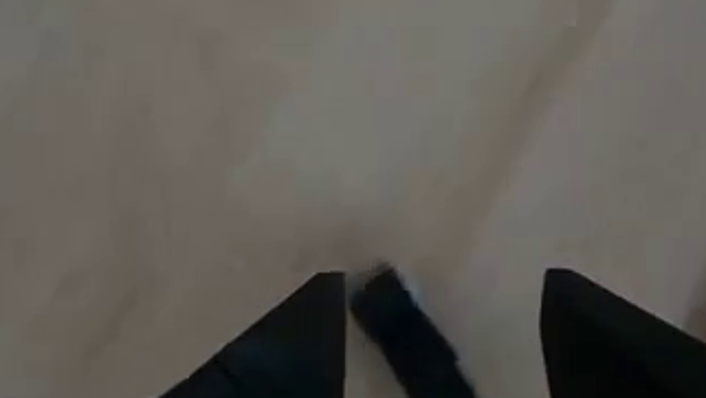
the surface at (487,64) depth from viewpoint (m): 0.145
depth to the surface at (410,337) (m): 0.130
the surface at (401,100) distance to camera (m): 0.143
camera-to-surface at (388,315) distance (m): 0.131
